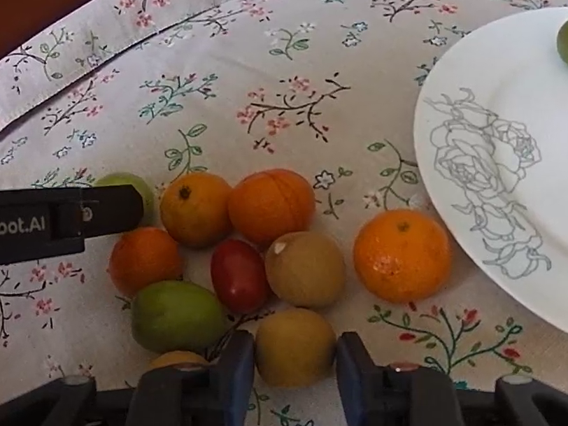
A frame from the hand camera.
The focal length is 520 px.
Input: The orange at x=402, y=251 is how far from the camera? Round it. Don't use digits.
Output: seventeen centimetres
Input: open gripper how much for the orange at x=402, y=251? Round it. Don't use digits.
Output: three centimetres
